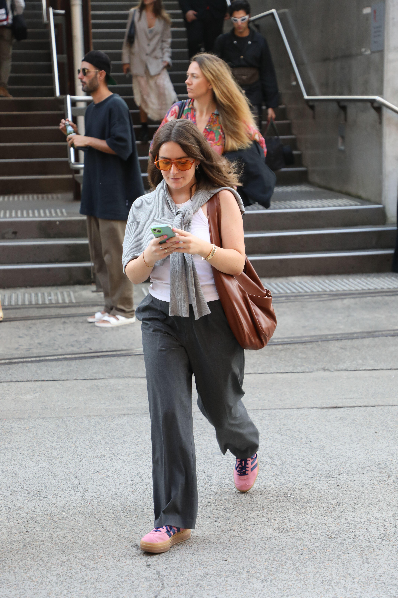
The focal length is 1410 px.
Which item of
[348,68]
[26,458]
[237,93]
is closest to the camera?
[26,458]

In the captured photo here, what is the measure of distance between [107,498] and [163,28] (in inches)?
448

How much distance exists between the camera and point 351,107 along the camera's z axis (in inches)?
674

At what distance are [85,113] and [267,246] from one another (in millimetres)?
3355

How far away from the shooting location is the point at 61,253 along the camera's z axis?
14320 mm

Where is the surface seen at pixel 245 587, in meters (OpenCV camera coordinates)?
(0.17, 1.06, 5.21)

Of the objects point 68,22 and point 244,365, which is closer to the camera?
point 244,365

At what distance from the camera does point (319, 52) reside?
1875 centimetres

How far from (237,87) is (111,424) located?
2689 mm

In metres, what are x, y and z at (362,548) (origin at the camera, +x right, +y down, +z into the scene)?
(0.66, 1.01, 5.69)

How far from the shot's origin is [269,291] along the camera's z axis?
616 cm

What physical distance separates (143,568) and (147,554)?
0.20 m

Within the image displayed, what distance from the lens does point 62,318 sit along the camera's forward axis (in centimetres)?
1230

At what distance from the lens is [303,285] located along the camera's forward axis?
14148 mm

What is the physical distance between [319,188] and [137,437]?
450 inches

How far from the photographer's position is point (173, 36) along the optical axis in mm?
23766

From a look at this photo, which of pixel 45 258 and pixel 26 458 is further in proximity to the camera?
pixel 45 258

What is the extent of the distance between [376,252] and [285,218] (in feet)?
3.78

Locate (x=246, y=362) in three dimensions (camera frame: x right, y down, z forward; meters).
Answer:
(0.35, 0.46, 10.37)

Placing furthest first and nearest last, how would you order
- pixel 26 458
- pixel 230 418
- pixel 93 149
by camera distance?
pixel 93 149 → pixel 26 458 → pixel 230 418

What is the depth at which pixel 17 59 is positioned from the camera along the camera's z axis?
74.3 feet

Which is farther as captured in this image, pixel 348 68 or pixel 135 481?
pixel 348 68

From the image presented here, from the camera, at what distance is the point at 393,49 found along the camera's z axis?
597 inches
